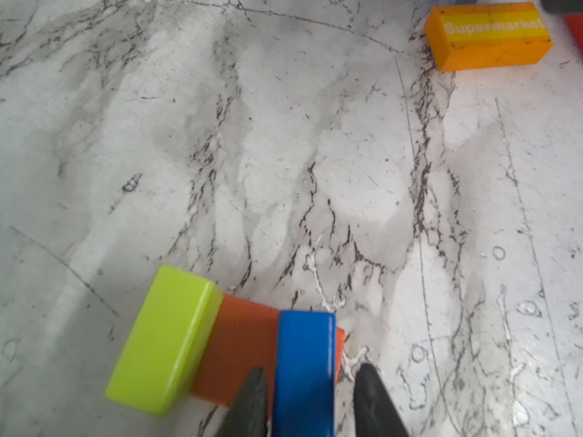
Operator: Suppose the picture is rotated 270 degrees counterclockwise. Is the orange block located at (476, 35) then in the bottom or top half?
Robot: Bottom.
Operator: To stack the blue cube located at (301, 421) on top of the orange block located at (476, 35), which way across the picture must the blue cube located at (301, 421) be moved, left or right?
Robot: Right.
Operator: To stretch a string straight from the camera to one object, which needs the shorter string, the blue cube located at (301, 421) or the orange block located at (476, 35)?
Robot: The blue cube.
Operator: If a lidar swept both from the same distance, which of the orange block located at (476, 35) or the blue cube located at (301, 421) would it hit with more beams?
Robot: The orange block.
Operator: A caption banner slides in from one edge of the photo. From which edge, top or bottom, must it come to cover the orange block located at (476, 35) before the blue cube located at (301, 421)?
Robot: Top.
